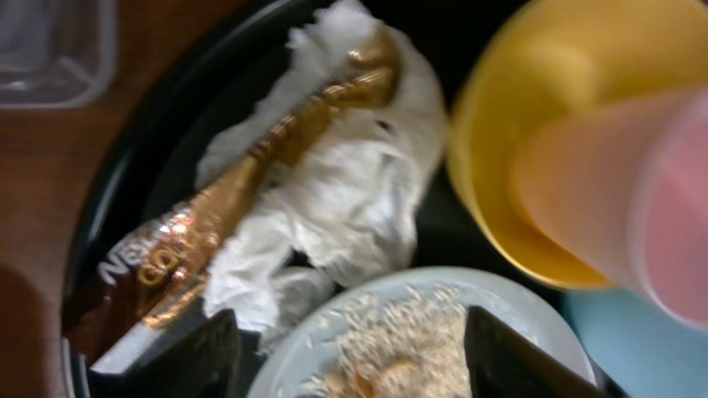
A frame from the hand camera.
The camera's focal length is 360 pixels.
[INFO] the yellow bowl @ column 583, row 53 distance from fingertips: 6.2 inches
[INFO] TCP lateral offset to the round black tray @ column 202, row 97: 2.6 inches to the left
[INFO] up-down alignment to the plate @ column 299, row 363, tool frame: 3.0 inches down
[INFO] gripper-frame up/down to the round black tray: 1.7 inches up
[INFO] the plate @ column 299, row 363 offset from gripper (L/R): 1.0 inches to the left
